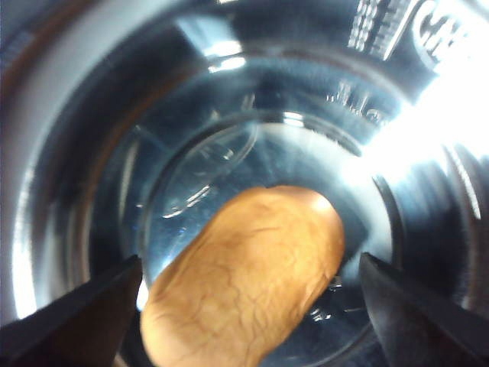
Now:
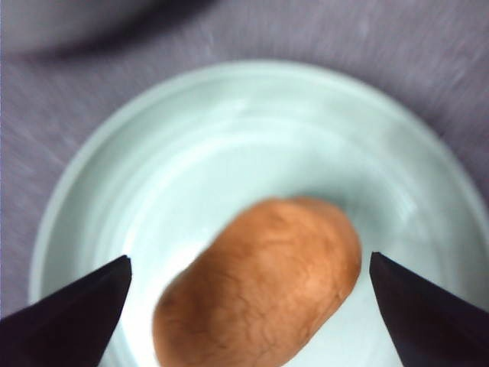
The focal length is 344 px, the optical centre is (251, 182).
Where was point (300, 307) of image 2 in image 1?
moved
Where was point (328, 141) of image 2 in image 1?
out of view
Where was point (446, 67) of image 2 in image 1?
out of view
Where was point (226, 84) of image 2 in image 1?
out of view
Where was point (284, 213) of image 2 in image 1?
moved
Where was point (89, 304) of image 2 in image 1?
on the gripper
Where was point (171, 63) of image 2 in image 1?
out of view
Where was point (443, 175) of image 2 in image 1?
out of view
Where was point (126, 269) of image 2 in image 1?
on the gripper
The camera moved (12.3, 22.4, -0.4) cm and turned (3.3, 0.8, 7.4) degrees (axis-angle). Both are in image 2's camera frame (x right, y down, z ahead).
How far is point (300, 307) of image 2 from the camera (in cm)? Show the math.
Same point in image 1: it moved, so can't triangulate
Estimated depth ≈ 11.4 cm
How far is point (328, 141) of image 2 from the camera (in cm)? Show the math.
Same point in image 1: out of view, so can't triangulate
Estimated depth ≈ 16.1 cm
